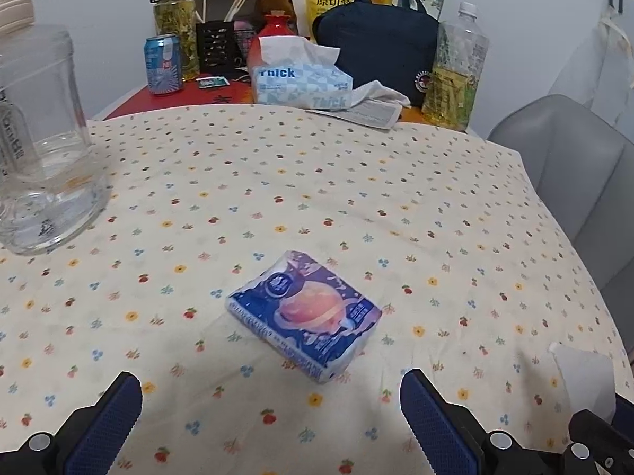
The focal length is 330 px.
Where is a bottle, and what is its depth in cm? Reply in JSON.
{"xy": [461, 45], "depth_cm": 33.3}
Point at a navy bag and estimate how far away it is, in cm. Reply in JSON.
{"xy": [388, 45], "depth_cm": 41.9}
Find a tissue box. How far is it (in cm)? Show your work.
Position in the image: (297, 305)
Opposite edges: (259, 276), (358, 353)
Span in the image = sqrt((358 - 259)^2 + (353 - 276)^2) = 125 px
True span: about 7.2 cm
Distance = focal length * true span / span in the image = 330 * 7.2 / 125 = 19.0 cm
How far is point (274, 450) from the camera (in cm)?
14.3
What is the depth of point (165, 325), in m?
0.19
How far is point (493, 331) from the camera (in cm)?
18.7
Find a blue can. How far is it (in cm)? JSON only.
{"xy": [161, 50], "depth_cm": 43.4}
